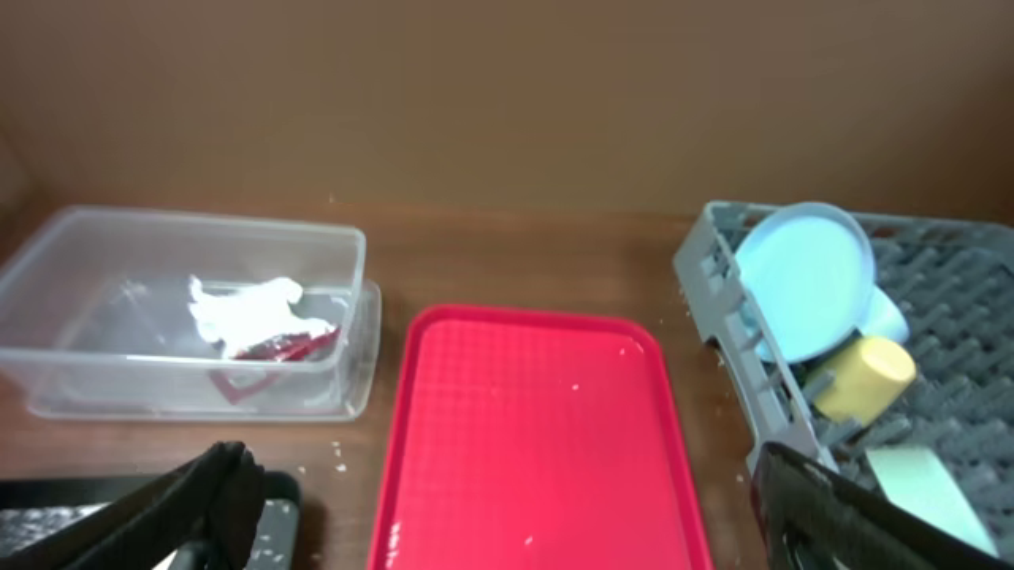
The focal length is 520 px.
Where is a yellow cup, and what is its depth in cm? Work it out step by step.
Location: (872, 366)
Opposite edges: (825, 414), (895, 343)
Size in the image = sqrt((895 - 825)^2 + (414 - 343)^2) = 100 px
Real size ≈ 10.0 cm
Depth = focal length * real size / size in the image = 520 * 10.0 / 100 = 52.0 cm
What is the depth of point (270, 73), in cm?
61.8
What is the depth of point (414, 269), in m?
0.678
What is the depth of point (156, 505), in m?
0.069
